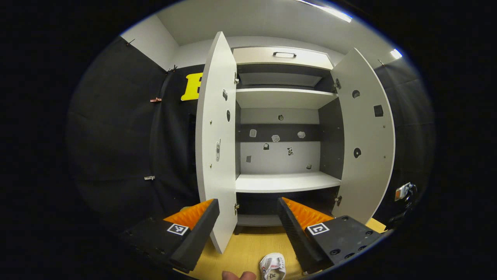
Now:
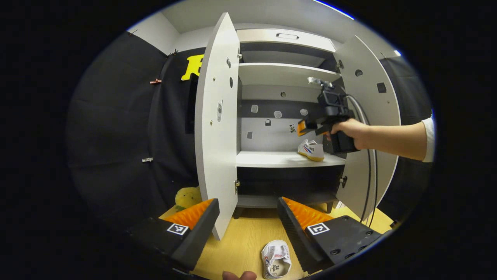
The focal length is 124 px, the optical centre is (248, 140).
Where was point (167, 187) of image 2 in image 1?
[169, 204]
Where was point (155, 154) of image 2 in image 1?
[157, 173]
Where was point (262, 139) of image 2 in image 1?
[260, 162]
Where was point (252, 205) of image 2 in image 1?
[252, 223]
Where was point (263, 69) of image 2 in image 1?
[260, 95]
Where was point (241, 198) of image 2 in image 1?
[241, 217]
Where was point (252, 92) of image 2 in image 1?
[250, 116]
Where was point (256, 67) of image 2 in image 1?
[253, 93]
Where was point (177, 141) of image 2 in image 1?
[178, 161]
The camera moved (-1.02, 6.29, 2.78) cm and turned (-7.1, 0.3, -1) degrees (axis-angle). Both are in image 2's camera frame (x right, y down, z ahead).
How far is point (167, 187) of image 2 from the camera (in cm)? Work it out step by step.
Match in image 1: (169, 204)
Lens distortion: too large to triangulate
Depth ≈ 81.9 cm
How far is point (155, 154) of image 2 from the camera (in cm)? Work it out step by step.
Match in image 1: (157, 173)
Lens distortion: too large to triangulate
Depth ≈ 77.7 cm
